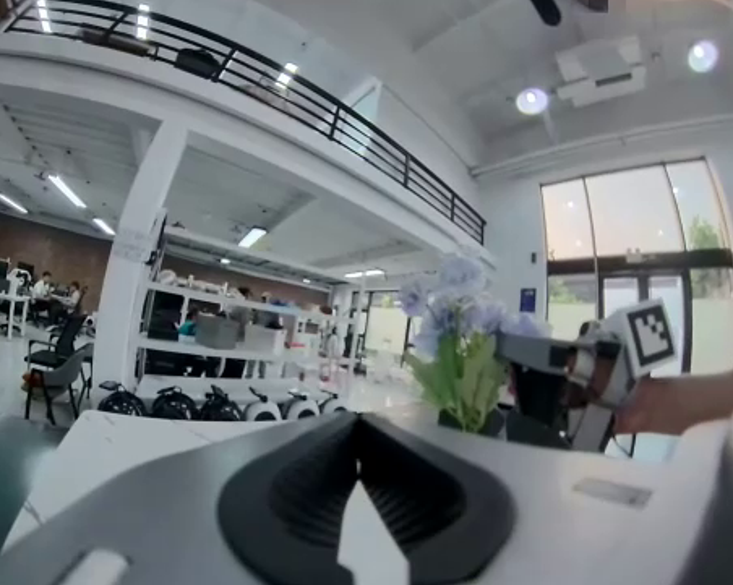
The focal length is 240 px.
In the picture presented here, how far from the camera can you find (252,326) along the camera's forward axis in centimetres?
200.4

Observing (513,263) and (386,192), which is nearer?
(386,192)

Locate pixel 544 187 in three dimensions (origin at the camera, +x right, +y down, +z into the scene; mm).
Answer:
(3636, -2143, 4192)

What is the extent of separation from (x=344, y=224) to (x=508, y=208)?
11.501ft

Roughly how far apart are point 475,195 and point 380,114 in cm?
289.6

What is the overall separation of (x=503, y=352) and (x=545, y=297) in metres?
4.731

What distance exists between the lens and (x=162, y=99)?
1.185m

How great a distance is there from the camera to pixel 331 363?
2320 millimetres

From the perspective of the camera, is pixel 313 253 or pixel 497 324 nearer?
pixel 497 324

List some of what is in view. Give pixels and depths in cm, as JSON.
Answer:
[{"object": "flowers", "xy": [458, 328], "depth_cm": 22.3}]

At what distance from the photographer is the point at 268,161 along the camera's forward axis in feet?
5.902

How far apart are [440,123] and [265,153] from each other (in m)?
3.665

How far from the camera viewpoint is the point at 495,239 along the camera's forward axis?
4.639 metres

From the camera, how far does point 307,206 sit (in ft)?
8.927

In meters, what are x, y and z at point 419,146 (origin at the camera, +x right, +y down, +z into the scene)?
(0.892, -2.423, 3.689)

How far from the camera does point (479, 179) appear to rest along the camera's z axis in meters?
4.932

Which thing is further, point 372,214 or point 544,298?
point 544,298

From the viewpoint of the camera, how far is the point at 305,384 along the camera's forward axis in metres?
2.357
